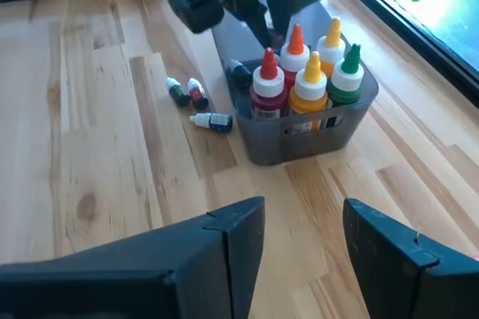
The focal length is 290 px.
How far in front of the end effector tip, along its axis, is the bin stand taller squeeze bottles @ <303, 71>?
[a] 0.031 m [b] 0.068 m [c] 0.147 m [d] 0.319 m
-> c
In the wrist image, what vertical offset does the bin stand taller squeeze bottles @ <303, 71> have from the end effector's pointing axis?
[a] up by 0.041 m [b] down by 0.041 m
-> a
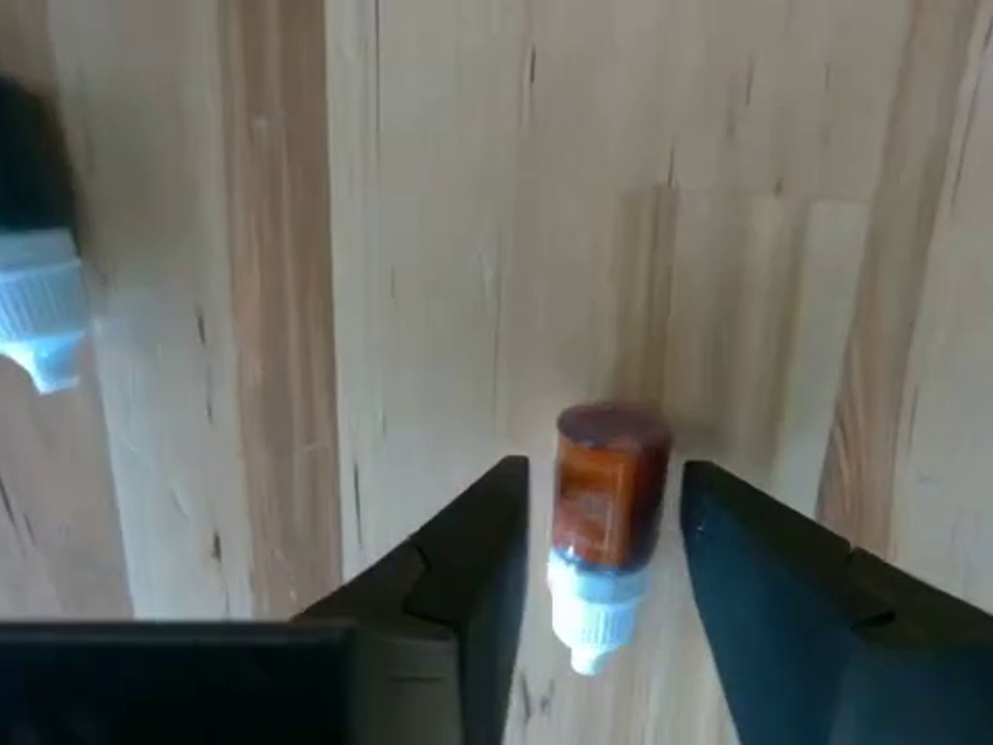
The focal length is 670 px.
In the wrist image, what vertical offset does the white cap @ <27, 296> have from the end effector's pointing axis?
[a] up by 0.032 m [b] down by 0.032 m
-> a
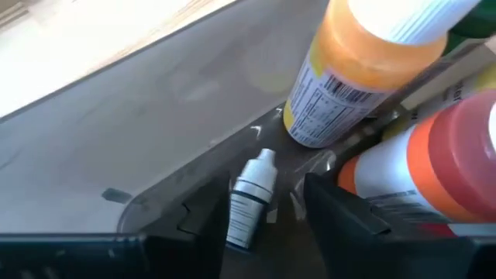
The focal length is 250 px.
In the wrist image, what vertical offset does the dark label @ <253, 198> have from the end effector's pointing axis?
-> Down by 0.010 m
